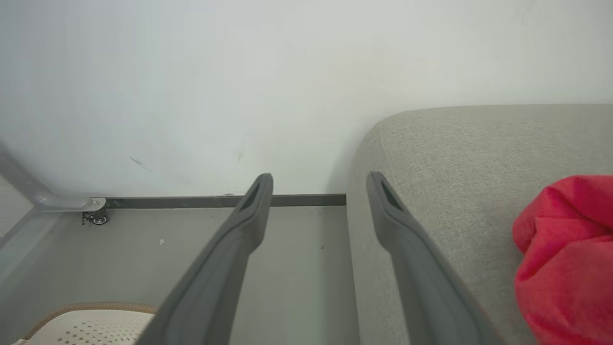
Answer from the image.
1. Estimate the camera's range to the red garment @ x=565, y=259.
About 4.9 inches.
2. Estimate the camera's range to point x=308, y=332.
About 18.0 inches.
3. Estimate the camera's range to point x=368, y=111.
About 17.7 inches.
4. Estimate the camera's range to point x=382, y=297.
About 9.5 inches.
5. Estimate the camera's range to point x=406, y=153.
About 11.7 inches.
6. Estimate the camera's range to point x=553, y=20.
About 12.6 inches.
